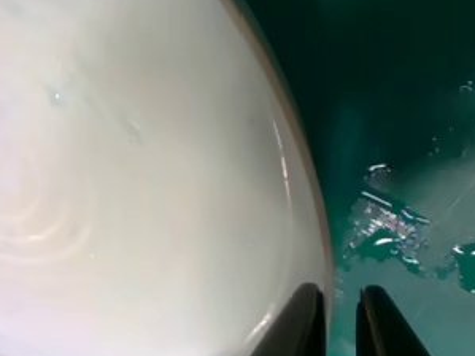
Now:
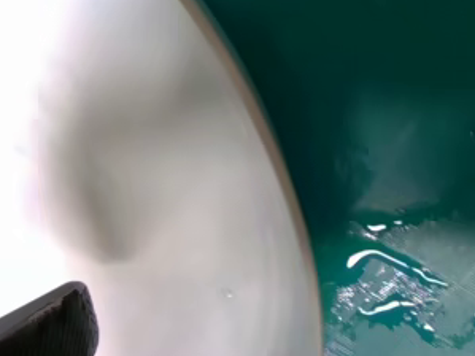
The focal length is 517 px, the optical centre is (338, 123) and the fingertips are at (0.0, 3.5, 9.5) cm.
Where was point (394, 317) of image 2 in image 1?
[382, 251]
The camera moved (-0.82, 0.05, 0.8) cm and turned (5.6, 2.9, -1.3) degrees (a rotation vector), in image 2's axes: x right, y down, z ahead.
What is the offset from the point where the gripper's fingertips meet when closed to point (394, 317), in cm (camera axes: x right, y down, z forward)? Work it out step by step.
Same point in image 1: (382, 251)
Lens distortion: small
Corrected for the turn = (382, 251) rotated by (-5.6, -2.9, 1.3) degrees = (353, 306)
Parallax in x = 353 - 394 = -41 px
Pixels from centre = 353 - 338 = 15 px
Depth = (focal length * move right - pixels from centre * move ahead) / parallax = (517 * (-0.82) - 15 * 0.8) / (-41) = (-423.94 - 12) / (-41) = -435.94 / (-41) = 10.6 cm
Right of the camera = (x - centre x) * depth / focal length = (394 - 338) * 10.6 / 517 = 1.1 cm
Down from the camera = (y - centre y) * depth / focal length = (317 - 123) * 10.6 / 517 = 4.0 cm
From the fingertips = (right, down, depth) - fingertips = (1.1, 4.0, 10.6) - (0.0, 3.5, 9.5) = (1.1, 0.5, 1.1) cm
Between the fingers? maybe
